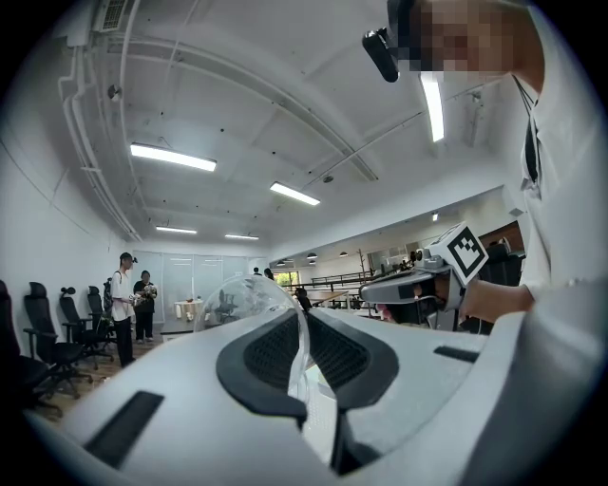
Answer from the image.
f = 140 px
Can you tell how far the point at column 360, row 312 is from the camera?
3.40 m
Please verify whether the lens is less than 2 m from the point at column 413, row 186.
no
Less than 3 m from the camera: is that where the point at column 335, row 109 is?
yes
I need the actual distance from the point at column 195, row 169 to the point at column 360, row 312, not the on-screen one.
5.17 m
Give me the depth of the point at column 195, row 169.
2.43 m
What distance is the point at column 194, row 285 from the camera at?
4.05 m
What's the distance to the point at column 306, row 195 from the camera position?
2.73 m
